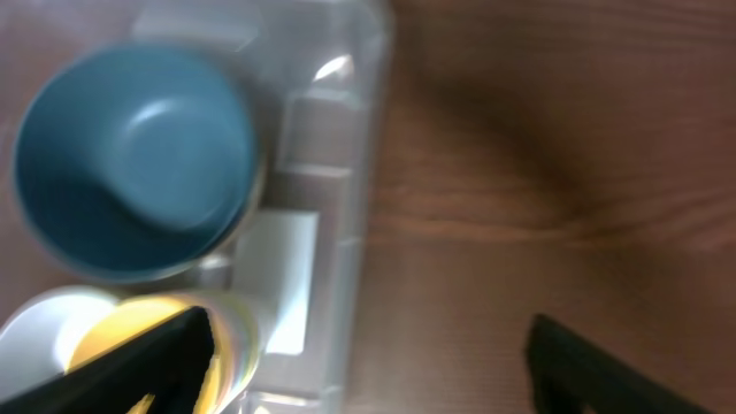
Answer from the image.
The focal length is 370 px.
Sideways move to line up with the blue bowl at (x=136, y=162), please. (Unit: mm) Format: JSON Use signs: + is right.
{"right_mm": -197}
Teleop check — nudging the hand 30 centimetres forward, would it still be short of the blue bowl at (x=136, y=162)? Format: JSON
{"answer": false}
